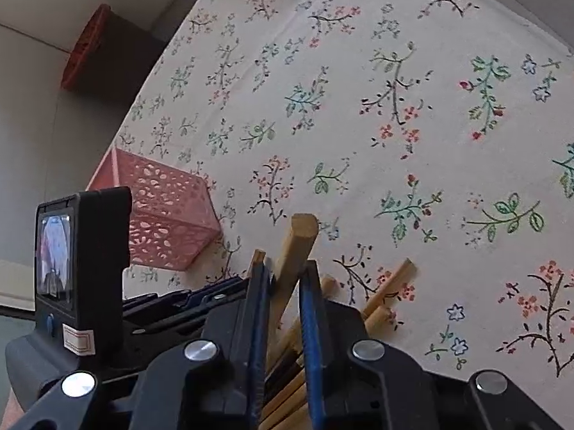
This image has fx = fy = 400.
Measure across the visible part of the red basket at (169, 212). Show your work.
True size ≈ 9.2 cm
Opposite edges: (136, 263), (168, 166)
Apparent size = sqrt((168 - 136)^2 + (263 - 166)^2) = 102 px
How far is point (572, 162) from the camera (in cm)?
16.2
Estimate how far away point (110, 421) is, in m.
0.064
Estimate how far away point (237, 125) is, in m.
0.370
